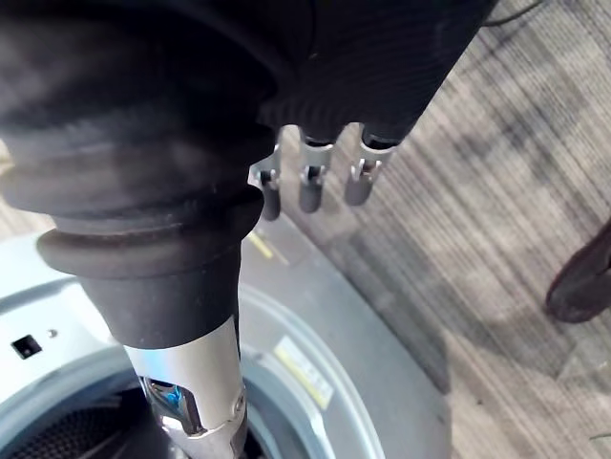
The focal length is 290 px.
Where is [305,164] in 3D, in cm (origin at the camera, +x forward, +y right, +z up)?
(15.0, 0.4, 4.0)

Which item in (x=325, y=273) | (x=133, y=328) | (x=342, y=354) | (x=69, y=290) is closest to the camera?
(x=133, y=328)

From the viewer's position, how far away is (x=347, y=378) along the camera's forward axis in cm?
35.0

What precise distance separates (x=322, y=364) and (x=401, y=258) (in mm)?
266

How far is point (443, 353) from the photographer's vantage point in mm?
552

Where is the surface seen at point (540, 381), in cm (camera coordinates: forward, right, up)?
(49.4, 42.1, -23.9)

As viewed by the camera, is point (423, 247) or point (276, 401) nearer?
point (276, 401)

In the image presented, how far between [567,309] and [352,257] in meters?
0.337

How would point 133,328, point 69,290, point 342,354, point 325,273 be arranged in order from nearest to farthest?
1. point 133,328
2. point 69,290
3. point 342,354
4. point 325,273

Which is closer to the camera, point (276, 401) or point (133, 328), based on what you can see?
point (133, 328)

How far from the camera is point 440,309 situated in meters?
0.525

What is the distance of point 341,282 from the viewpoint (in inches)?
21.10

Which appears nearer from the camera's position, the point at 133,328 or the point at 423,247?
the point at 133,328

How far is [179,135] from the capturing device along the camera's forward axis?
0.047 meters

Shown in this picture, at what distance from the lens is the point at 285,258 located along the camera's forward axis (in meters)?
0.467

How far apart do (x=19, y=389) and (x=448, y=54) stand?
0.299 metres

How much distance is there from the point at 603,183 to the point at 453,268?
0.220 metres

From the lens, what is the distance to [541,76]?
0.367 meters

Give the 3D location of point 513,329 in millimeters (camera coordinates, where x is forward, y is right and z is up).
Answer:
(486, 365, -147)

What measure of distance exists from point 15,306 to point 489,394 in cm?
70.3

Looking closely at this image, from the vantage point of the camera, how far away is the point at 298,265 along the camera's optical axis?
47.9cm

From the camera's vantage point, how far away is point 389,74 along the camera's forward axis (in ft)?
0.236
